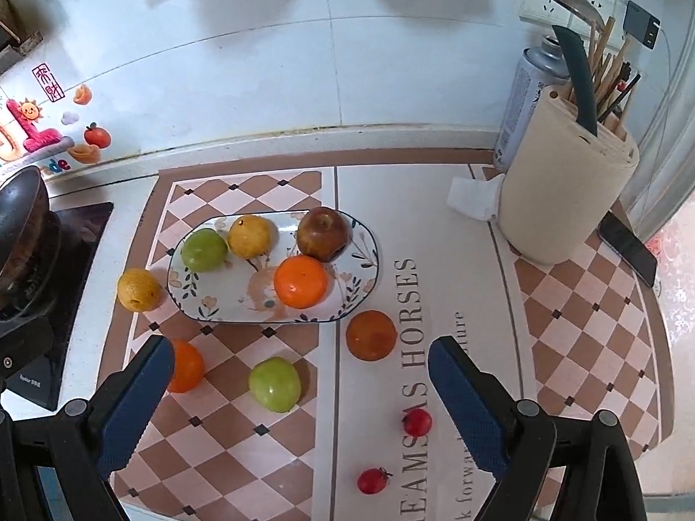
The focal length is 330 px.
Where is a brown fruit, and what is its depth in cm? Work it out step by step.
Pixel: (324, 230)
Opposite edges: (300, 223), (347, 244)
Apparent size = sqrt((347 - 300)^2 + (244 - 223)^2) = 51 px
True size: about 6.3 cm
Depth = focal length * true size / apparent size = 330 * 6.3 / 51 = 40.8 cm
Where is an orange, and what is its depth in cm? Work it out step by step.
Pixel: (301, 280)
Opposite edges: (274, 282), (327, 282)
Apparent size = 327 - 274 = 53 px
True size: about 6.1 cm
Depth = focal length * true size / apparent size = 330 * 6.1 / 53 = 38.0 cm
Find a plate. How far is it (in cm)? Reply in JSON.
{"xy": [236, 292], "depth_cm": 42.3}
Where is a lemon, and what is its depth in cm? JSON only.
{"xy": [139, 290], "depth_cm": 39.6}
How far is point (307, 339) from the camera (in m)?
0.384
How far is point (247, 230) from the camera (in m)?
0.407
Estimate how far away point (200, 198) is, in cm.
53.6
